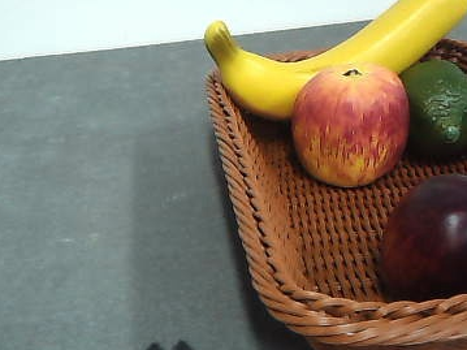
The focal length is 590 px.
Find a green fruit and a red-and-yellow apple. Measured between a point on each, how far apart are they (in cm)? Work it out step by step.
Green fruit: pixel (444, 99), depth: about 35.9 cm
Red-and-yellow apple: pixel (349, 125), depth: about 33.8 cm
Difference across the image: about 6.6 cm
Depth difference = 35.9 - 33.8 = 2.1 cm
Distance = sqrt(difference across the image^2 + depth difference^2) = sqrt(6.6^2 + 2.1^2) = 6.9 cm
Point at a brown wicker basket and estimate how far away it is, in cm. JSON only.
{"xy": [311, 233], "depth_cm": 33.6}
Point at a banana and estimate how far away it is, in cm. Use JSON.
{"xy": [266, 86], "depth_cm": 38.7}
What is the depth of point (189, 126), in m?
0.50
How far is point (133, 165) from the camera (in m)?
0.45
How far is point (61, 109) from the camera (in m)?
0.56
